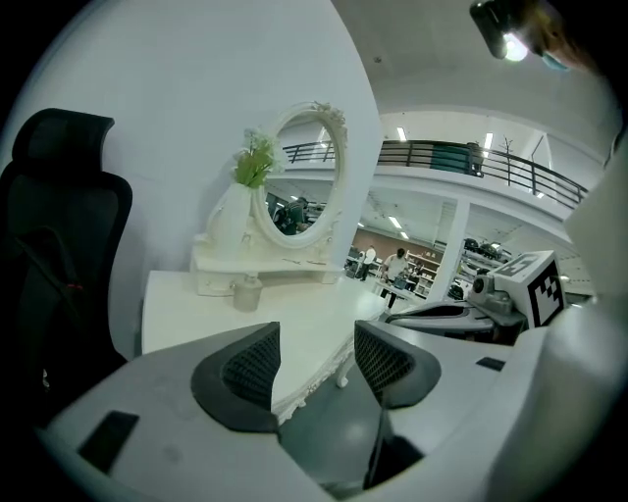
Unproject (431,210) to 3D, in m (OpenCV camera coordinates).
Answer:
(2.847, -1.031, 3.104)

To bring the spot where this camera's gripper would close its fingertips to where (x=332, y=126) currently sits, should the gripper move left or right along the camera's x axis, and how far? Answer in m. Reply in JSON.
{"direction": "right", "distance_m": 0.065}

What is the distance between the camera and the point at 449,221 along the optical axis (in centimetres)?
316.5

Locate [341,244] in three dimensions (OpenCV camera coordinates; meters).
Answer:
(0.175, -0.048, 1.036)

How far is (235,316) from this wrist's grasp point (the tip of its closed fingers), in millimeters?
304

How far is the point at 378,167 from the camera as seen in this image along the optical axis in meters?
2.996

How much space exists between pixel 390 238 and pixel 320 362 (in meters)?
5.962

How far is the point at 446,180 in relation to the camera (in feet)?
6.624

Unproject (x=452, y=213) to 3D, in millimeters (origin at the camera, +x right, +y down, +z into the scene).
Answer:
(3105, -878, 2641)

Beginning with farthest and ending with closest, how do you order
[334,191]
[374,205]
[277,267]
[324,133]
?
[374,205], [334,191], [324,133], [277,267]

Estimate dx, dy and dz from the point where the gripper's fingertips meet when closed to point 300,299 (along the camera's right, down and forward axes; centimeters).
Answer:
(-6.8, 12.1, 40.9)

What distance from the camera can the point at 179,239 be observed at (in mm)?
384

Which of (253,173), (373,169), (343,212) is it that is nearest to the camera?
(253,173)

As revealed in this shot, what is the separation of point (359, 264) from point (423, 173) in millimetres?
4177

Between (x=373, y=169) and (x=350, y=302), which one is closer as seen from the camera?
(x=350, y=302)

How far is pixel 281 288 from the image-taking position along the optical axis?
546mm

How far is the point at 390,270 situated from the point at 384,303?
2.806m

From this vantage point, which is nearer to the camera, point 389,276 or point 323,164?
point 323,164

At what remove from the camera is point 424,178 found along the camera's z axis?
7.719ft

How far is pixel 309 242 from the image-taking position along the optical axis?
73.5cm

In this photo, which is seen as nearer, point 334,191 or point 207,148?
point 207,148

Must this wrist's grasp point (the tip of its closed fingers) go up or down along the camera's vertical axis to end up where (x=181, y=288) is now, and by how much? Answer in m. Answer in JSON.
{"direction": "down", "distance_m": 0.046}

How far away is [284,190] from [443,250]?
19.677ft

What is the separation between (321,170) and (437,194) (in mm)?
2717

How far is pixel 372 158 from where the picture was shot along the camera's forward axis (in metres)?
1.038

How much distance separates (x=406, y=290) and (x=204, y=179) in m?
3.731

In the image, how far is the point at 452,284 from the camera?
2.029 m
